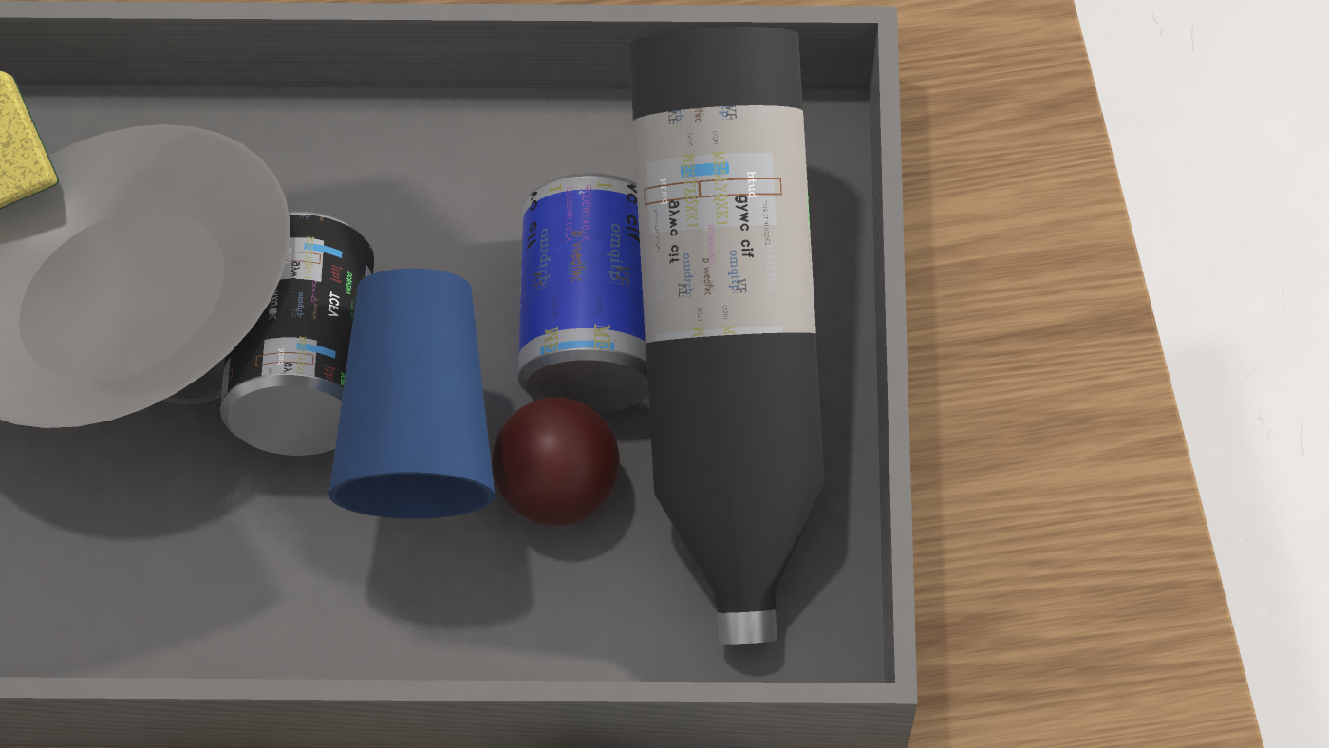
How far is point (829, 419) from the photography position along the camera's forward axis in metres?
1.668

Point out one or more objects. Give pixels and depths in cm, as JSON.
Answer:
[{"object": "ball", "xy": [555, 461], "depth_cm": 158.8}, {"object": "can", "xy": [583, 293], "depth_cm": 161.8}]

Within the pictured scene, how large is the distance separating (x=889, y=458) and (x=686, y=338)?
120mm

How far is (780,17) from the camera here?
169.2 centimetres

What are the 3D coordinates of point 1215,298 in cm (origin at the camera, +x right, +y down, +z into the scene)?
(44.3, -6.1, 250.5)

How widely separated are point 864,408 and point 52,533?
43.5 cm

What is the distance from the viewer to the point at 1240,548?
7.913 feet

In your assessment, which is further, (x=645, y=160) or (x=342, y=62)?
(x=342, y=62)

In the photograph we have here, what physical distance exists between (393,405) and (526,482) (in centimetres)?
9.5

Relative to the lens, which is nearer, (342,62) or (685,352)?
(685,352)

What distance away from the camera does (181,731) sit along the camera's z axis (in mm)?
1569

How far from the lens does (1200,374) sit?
8.122 ft

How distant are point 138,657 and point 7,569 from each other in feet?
0.286

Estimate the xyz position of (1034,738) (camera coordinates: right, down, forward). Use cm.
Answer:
(18.9, 18.6, 159.5)

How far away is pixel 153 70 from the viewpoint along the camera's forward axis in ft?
5.713

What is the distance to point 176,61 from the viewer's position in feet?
5.682

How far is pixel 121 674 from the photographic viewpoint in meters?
1.606
